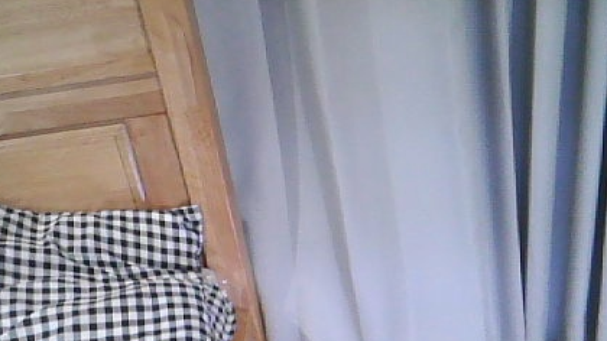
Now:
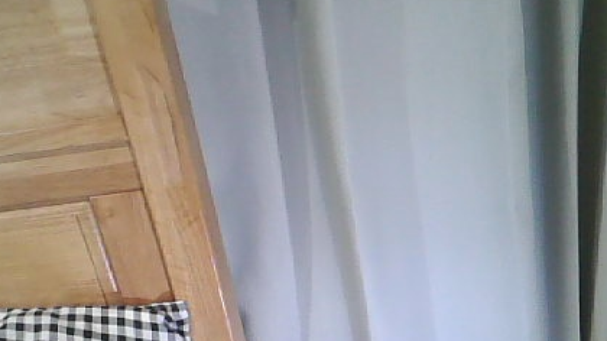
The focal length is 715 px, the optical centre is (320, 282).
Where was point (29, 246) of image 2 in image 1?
[76, 160]
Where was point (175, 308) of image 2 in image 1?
[191, 211]
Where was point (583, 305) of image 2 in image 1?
[522, 222]
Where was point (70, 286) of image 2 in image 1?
[107, 193]
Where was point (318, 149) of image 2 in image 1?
[303, 85]
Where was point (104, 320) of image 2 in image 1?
[136, 219]
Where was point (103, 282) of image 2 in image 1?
[134, 190]
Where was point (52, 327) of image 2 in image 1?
[95, 224]
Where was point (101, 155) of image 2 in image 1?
[135, 85]
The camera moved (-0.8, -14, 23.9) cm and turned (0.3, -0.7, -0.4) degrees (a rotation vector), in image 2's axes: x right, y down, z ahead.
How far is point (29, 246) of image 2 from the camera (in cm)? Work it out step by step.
Same point in image 1: (76, 160)
Lens distortion: small
Corrected for the turn = (76, 160) rotated by (-0.3, 0.7, 0.4) degrees = (87, 163)
Parallax in y = 163 − 246 = -83 px
Pixels from centre = 163 − 282 = -119 px
Depth = (focal length × move down − pixels from centre × move ahead) ÷ parallax = (715 × (-14) − (-119) × 23.9) ÷ (-83) = (-10010 − (-2844.1)) ÷ (-83) = -7165.9 ÷ (-83) = 86.3 cm
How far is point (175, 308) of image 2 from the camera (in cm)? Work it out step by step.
Same point in image 1: (191, 211)
Lens distortion: small
Corrected for the turn = (191, 211) rotated by (-0.3, 0.7, 0.4) degrees = (201, 214)
Parallax in y = 214 − 308 = -94 px
Pixels from centre = 214 − 282 = -68 px
Depth = (focal length × move down − pixels from centre × move ahead) ÷ parallax = (715 × (-14) − (-68) × 23.9) ÷ (-94) = (-10010 − (-1625.2)) ÷ (-94) = -8384.8 ÷ (-94) = 89.2 cm
